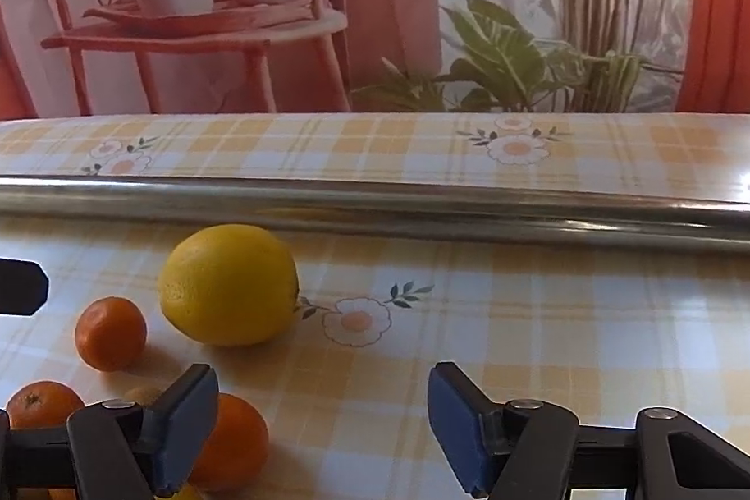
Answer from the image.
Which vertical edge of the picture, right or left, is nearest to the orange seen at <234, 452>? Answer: Left.
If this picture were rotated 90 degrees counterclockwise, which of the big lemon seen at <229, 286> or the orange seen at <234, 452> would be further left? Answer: The big lemon.
